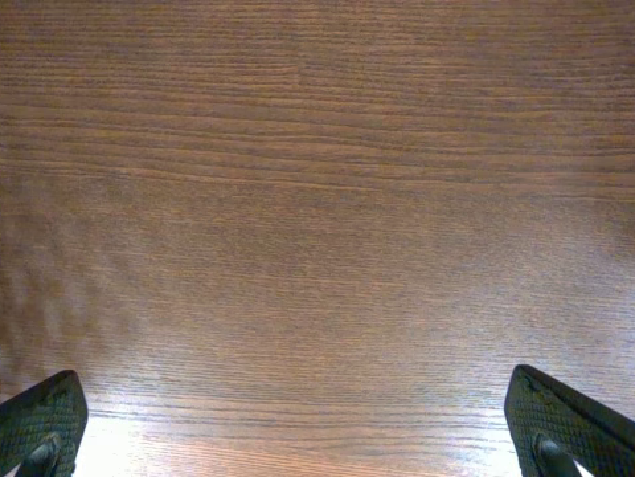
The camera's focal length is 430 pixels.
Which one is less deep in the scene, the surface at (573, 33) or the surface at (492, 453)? The surface at (573, 33).
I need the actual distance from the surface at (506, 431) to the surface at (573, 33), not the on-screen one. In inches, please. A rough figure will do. 9 inches.
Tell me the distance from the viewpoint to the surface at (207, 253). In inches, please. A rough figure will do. 10 inches.
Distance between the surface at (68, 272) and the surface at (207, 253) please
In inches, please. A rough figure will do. 4 inches.
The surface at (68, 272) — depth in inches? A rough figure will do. 10 inches.
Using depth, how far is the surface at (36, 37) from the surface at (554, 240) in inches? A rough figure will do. 12 inches.
